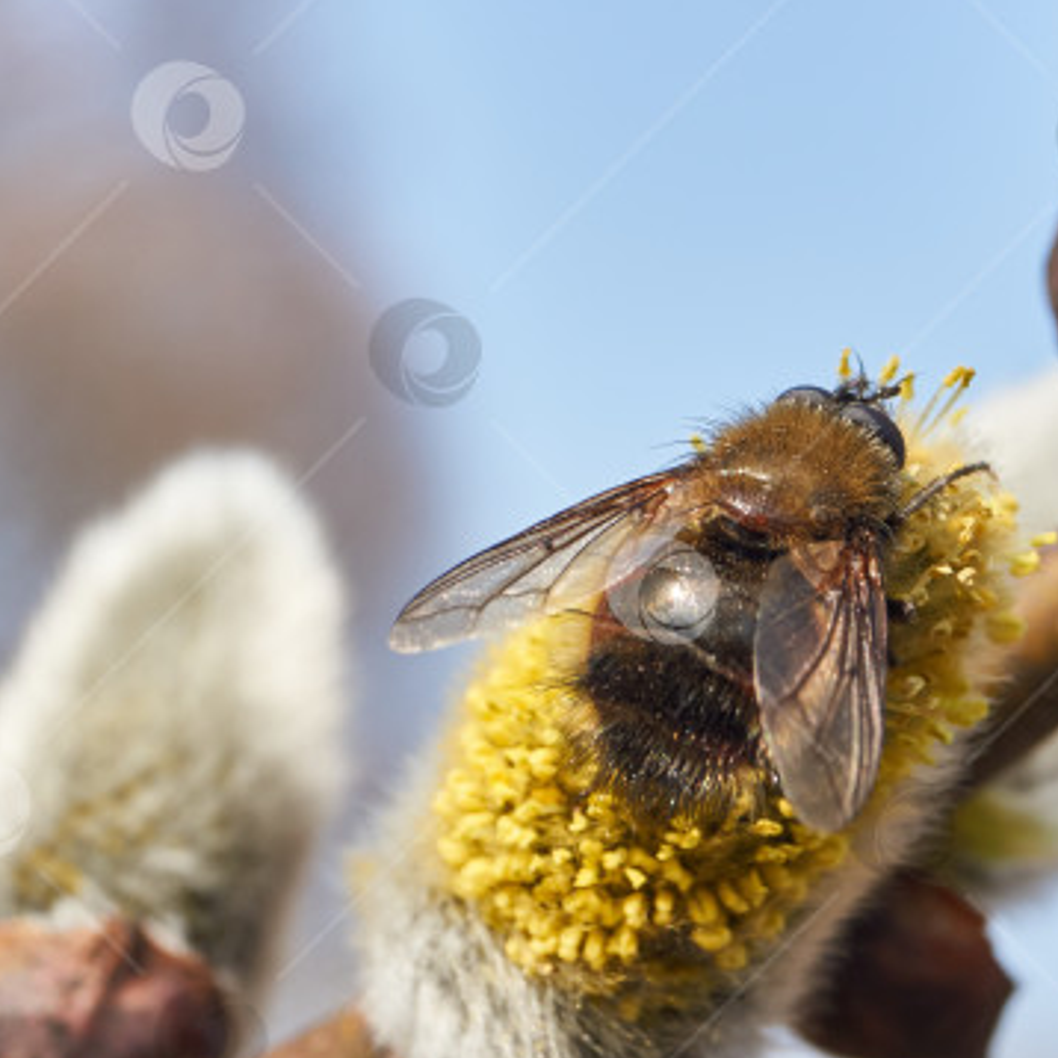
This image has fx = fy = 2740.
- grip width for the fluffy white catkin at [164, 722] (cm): 1.0
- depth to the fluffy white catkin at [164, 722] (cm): 7.9
